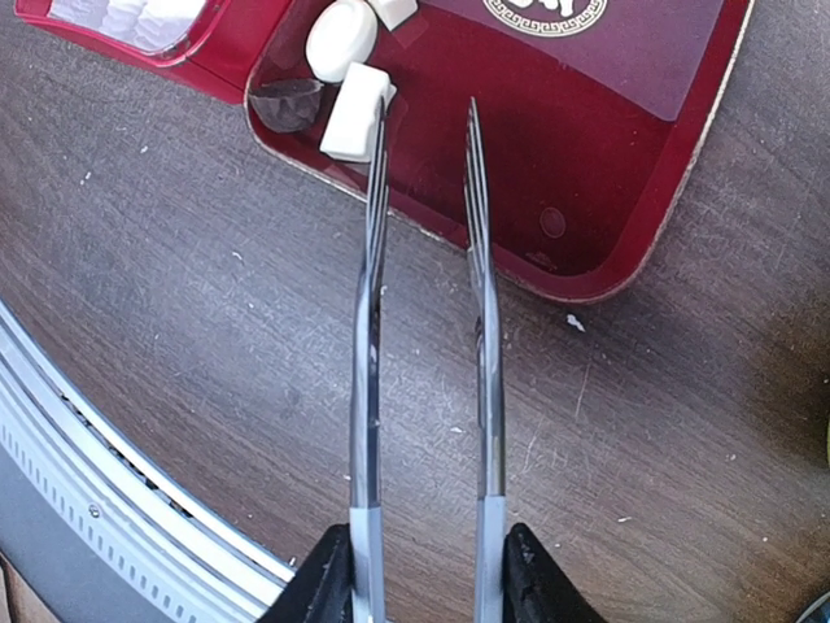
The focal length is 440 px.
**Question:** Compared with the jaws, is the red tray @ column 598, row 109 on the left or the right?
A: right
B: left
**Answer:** A: right

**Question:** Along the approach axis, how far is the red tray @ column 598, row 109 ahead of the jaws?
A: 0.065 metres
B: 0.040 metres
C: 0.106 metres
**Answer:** C: 0.106 metres

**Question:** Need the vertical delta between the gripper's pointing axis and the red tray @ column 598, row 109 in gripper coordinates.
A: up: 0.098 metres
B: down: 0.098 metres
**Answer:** A: up: 0.098 metres

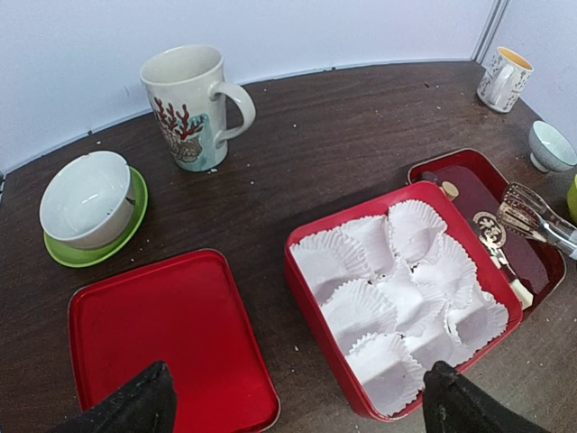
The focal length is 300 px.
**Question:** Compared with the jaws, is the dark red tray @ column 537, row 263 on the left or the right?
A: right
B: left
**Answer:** A: right

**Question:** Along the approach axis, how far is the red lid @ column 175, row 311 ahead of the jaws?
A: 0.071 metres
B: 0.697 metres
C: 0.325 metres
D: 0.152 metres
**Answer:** D: 0.152 metres

